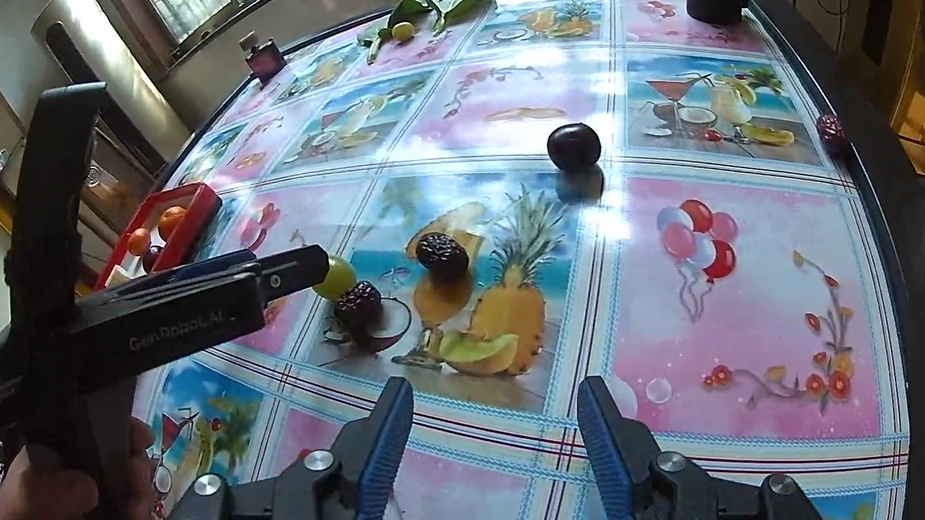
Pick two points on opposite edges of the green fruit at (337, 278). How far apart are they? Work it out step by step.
True size ≈ 2.2 cm
Edges: (326, 299), (347, 261)
Size in pixels = sqrt((347 - 326)^2 + (299 - 261)^2) = 43 px
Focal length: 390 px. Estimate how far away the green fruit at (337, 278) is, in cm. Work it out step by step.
Depth = focal length * true size / size in pixels = 390 * 2.2 / 43 = 20.0 cm
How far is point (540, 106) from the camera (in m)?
0.24
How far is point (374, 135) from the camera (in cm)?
28.0
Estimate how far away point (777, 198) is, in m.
0.16
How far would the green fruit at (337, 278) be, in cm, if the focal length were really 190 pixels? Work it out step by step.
Depth = focal length * true size / size in pixels = 190 * 2.2 / 43 = 9.7 cm
